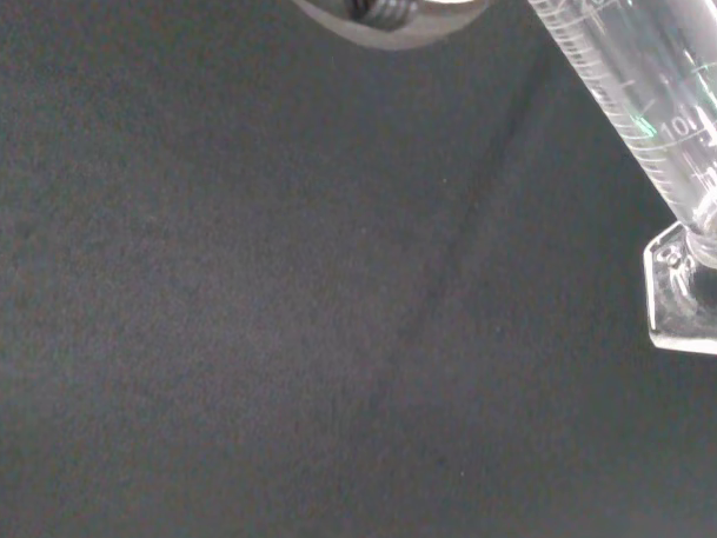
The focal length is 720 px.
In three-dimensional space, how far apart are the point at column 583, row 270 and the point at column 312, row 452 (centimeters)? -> My estimate is 14.9 centimeters.
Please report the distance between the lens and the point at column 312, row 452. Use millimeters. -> Somewhere near 325 millimeters.
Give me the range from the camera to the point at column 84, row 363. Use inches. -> Approximately 11.3 inches.
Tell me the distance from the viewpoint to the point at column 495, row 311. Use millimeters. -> 325 millimeters.
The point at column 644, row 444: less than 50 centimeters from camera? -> Yes
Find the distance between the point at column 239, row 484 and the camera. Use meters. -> Estimated at 0.321 meters.
